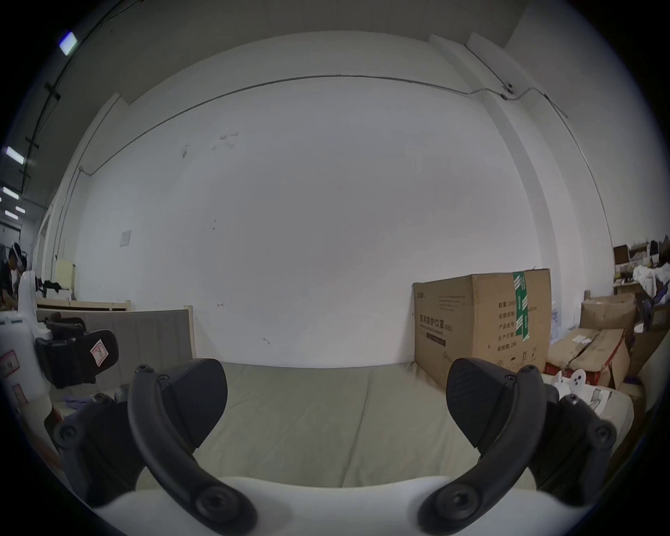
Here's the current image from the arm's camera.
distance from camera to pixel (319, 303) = 1173 millimetres
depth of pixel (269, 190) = 1283 millimetres
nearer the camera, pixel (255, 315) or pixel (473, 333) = pixel (473, 333)
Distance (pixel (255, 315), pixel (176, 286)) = 726 millimetres
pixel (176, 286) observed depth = 1195 millimetres
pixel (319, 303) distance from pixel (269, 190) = 855 millimetres
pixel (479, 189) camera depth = 1234 millimetres
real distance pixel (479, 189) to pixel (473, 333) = 1293 millimetres
